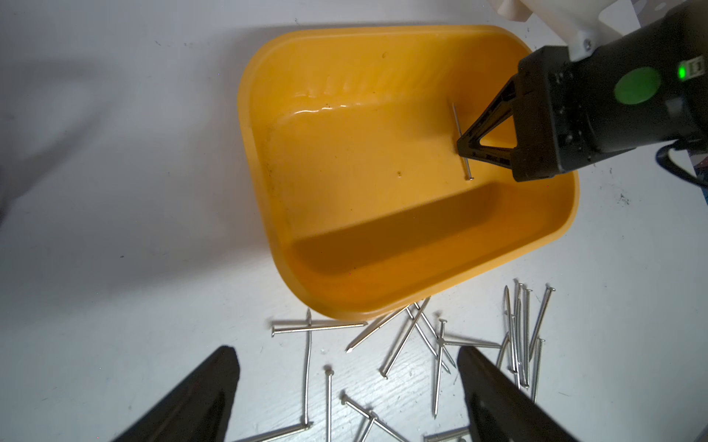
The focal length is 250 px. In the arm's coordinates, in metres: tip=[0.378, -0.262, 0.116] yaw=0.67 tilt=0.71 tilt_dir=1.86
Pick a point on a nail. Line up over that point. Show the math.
Nail: at (389, 364)
Going straight down, the gripper lands at: (310, 311)
Gap right in the image ~ 0.064 m
Gap up in the image ~ -0.042 m
Image right, in the arm's axes = (cos(yaw), sin(yaw)) = (cos(0.67), sin(0.67)) = (0.784, 0.621)
Image up, in the arm's axes = (-sin(yaw), cos(yaw)) = (-0.621, 0.784)
Move = gap right * image right + gap up * image up = 0.064 * (0.784, 0.621) + (-0.042) * (-0.621, 0.784) = (0.076, 0.007) m
Goal = tip + move = (0.378, -0.262) + (0.076, 0.007) = (0.454, -0.255) m
Length of the move = sqrt(0.076**2 + 0.007**2) = 0.076 m
Already lined up (within 0.02 m)? 0.076 >= 0.02, so no
